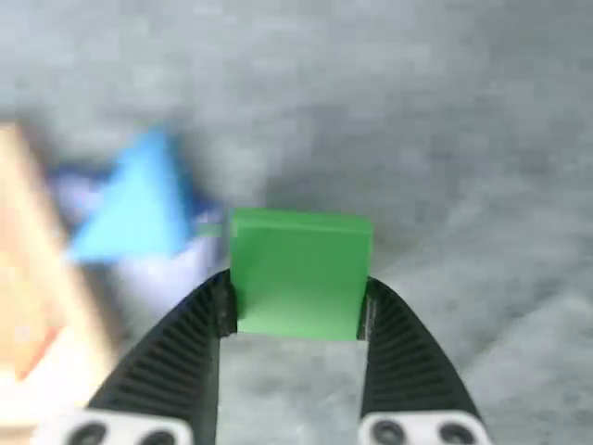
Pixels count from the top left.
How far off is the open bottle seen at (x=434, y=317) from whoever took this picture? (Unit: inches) Not found
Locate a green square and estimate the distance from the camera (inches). (x=298, y=269), 4.4 inches
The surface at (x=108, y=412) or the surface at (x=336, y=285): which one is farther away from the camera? surface at (x=336, y=285)
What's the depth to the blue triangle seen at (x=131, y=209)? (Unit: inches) 4.3
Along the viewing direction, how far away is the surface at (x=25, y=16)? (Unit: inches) 4.2
